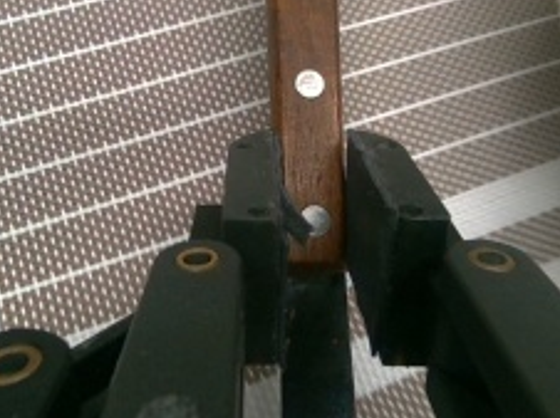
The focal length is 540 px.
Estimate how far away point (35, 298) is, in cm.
11.5
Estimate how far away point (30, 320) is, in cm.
11.4
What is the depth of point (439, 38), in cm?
14.4
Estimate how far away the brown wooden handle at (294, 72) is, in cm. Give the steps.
Real size ≈ 1.2 cm
Endpoints: (270, 74), (337, 71)
Apparent size = √((337 - 270)² + (74 - 71)²) = 67 px
Depth = focal length · real size / apparent size = 540 · 1.2 / 67 = 9.7 cm
